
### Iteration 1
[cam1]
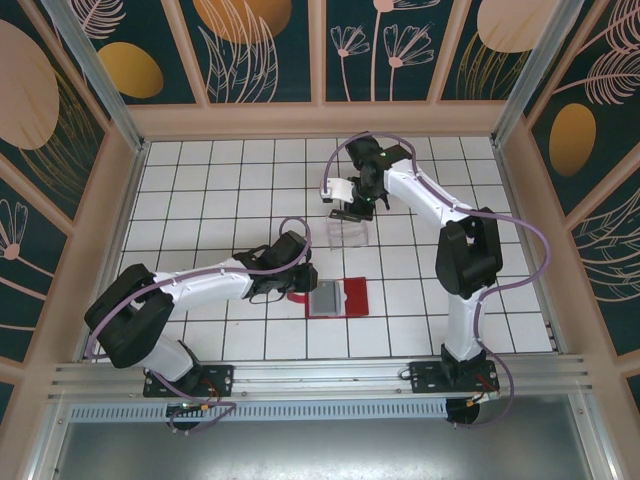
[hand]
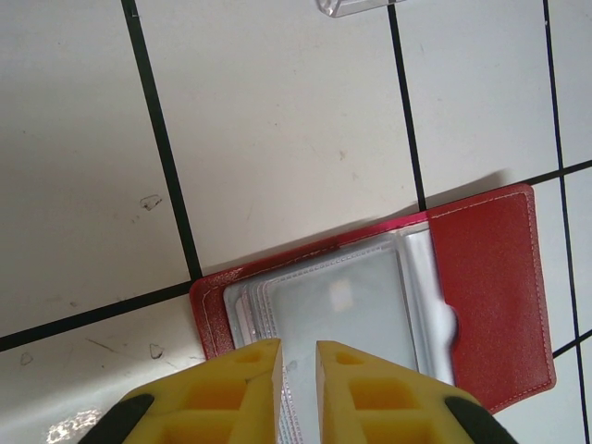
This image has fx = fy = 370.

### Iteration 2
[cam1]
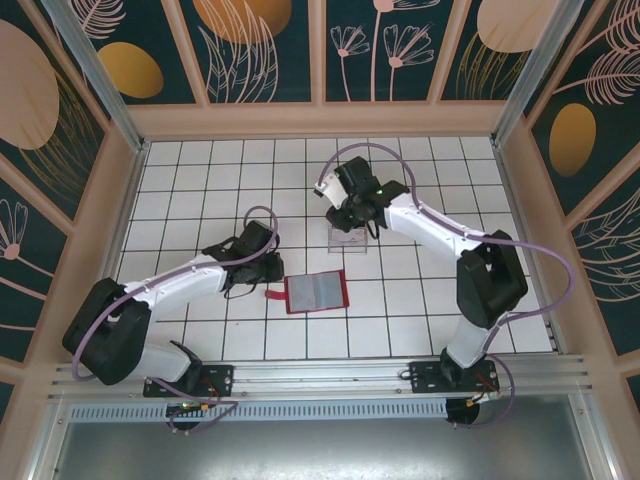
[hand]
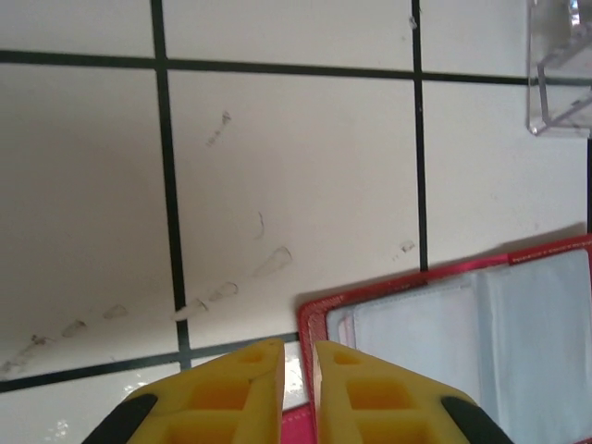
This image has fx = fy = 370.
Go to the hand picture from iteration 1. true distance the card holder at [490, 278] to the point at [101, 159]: 16.4cm.
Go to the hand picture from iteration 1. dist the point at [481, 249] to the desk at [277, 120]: 10.7cm.
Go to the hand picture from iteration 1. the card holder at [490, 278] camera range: 16.6cm.
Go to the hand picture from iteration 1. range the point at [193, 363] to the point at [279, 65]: 10.9cm.
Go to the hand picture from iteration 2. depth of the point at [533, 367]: 17.1cm.
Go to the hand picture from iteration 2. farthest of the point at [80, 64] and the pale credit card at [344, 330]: The pale credit card at [344, 330].
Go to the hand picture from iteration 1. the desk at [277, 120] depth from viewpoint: 13.1cm.
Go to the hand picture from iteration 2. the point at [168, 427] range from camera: 5.6cm.
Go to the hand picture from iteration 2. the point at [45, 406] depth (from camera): 11.6cm.
